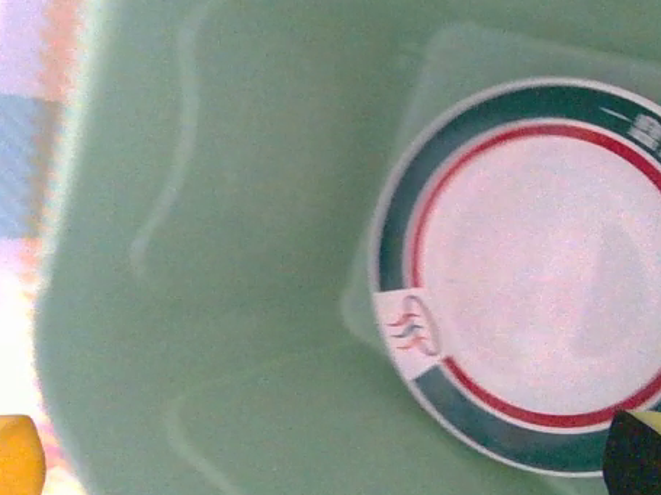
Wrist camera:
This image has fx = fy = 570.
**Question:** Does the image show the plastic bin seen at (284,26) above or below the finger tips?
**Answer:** above

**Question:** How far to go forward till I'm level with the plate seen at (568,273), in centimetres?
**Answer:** 15.7 centimeters

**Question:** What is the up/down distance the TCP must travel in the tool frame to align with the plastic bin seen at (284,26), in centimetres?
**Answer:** up: 4.0 centimeters

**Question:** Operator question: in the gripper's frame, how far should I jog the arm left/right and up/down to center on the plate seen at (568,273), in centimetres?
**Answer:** right: 11.4 centimeters, down: 6.1 centimeters

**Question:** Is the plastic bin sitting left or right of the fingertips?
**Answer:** left

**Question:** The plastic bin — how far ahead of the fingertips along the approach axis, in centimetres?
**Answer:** 21.2 centimeters

